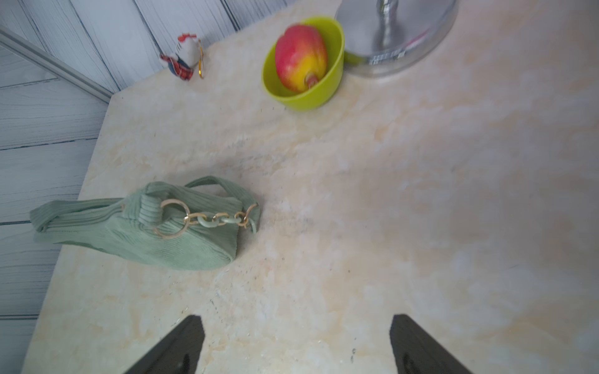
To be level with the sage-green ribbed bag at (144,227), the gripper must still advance nine centimetres.
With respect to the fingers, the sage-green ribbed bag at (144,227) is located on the left.
